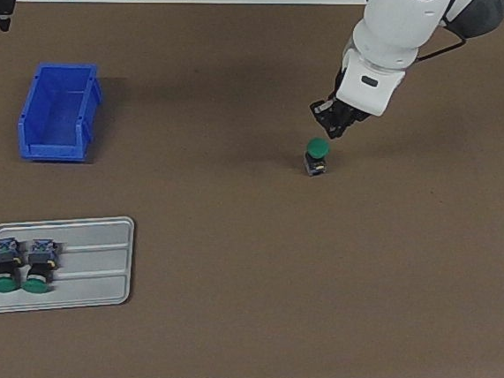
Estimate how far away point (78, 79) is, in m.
1.05
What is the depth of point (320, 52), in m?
1.16
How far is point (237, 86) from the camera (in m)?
1.11
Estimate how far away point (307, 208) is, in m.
0.95
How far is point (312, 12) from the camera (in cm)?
123.4
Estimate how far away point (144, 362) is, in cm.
80.3
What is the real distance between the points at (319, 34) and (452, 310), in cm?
61.5
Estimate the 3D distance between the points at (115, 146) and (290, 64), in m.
0.39
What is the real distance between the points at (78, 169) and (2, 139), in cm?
16.5
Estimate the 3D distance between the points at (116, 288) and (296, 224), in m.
0.31
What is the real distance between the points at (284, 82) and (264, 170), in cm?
20.7
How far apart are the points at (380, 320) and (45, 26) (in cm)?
90.4
